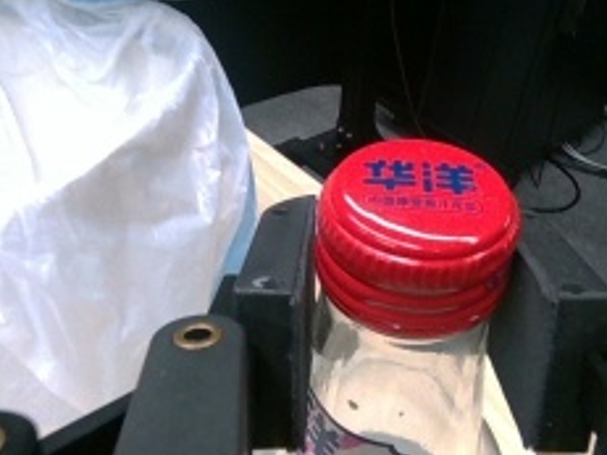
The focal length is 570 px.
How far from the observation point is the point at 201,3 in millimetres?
1290

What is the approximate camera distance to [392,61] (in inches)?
63.72

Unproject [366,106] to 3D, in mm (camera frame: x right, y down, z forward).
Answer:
(188, -358, 1666)

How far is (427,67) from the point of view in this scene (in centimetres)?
156.7

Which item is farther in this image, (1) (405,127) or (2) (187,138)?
(1) (405,127)

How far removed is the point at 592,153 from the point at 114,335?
1.987 m

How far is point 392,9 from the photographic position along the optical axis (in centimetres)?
151.7

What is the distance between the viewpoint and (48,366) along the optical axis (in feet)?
0.777

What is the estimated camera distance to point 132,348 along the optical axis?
0.260m

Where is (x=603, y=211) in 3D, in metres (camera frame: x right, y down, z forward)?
(0.914, -0.048, 1.680)

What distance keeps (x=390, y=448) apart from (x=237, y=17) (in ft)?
4.600

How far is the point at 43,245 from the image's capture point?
0.212 metres

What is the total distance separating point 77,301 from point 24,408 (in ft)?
0.169

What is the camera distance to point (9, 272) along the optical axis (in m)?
0.210

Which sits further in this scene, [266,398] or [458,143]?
[458,143]

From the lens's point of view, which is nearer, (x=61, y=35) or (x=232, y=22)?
(x=61, y=35)

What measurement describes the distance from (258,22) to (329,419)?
4.714 feet

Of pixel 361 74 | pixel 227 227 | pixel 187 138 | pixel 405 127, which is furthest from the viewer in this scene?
pixel 405 127

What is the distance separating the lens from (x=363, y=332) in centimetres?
8.3

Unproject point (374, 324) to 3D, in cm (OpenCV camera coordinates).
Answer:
(1.0, 1.4, 8.1)

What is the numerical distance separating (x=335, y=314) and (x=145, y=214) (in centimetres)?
19.2

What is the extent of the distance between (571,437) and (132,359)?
0.218 metres

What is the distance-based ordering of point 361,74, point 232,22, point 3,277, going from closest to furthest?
point 3,277
point 232,22
point 361,74
